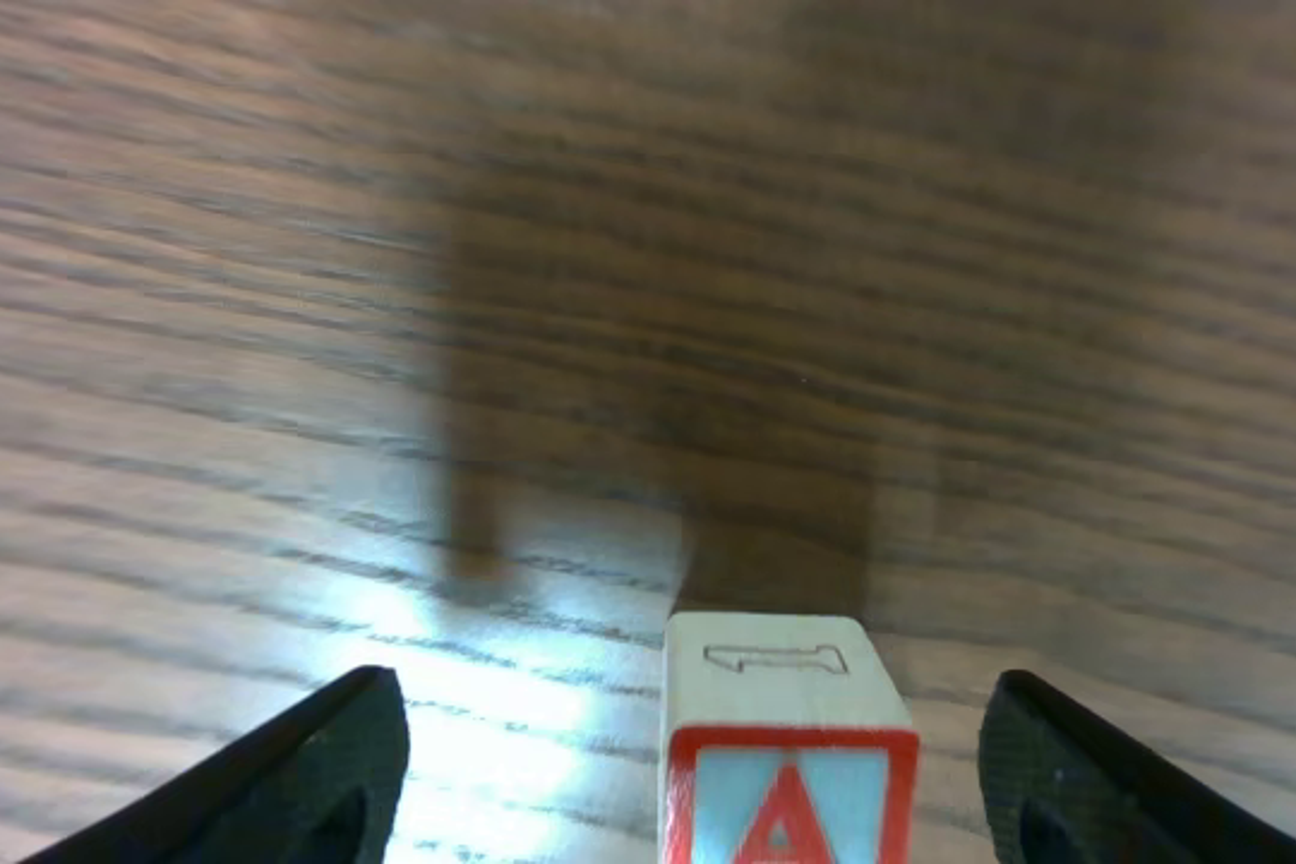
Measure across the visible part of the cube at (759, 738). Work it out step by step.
Actual size ≈ 2.9 cm
Edges: (663, 738), (918, 738)
Size in pixels = 918 − 663 = 255 px
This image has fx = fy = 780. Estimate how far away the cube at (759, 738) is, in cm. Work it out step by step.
Depth = focal length × actual size / size in pixels = 780 × 2.9 / 255 = 8.9 cm
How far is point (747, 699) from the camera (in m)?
0.092
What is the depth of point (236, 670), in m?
0.117
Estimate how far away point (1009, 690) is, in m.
0.087
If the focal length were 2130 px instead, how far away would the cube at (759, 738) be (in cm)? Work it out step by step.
Depth = focal length × actual size / size in pixels = 2130 × 2.9 / 255 = 24.2 cm
